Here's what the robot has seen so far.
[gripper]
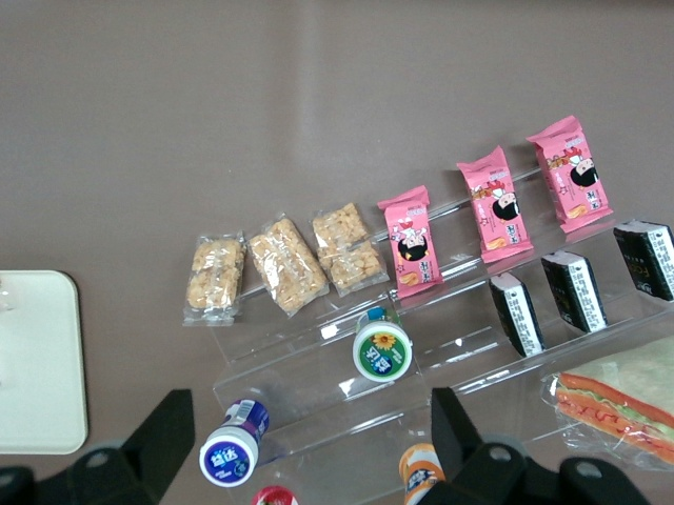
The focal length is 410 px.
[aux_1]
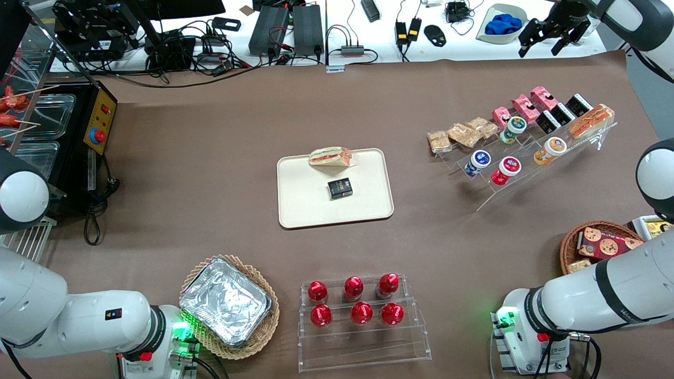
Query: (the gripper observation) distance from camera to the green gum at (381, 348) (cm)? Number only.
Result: 37.9
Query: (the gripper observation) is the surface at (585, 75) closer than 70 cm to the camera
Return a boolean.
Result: True
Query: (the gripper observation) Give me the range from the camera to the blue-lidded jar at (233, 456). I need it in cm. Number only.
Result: 39.3
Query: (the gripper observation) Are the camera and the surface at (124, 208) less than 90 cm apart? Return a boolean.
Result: True
